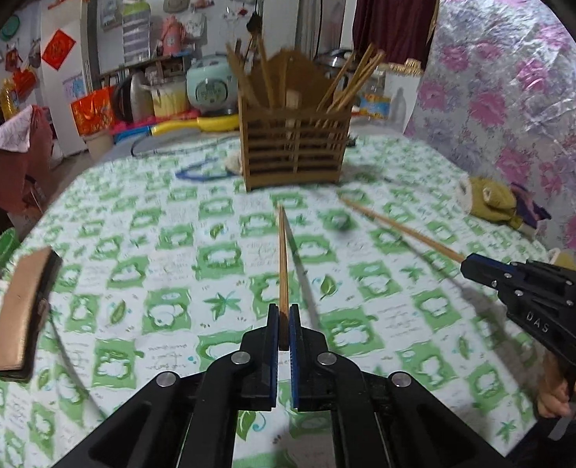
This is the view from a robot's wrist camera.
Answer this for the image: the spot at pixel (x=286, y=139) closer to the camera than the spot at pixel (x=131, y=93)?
yes

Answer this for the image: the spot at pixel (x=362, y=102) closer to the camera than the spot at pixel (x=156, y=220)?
no

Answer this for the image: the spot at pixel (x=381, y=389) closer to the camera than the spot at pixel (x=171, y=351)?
yes

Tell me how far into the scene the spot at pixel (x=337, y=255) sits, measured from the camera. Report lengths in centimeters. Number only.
23.6

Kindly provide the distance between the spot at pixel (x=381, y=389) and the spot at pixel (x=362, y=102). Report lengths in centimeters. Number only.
90.3

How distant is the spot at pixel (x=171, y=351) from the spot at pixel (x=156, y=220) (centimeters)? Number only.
17.6

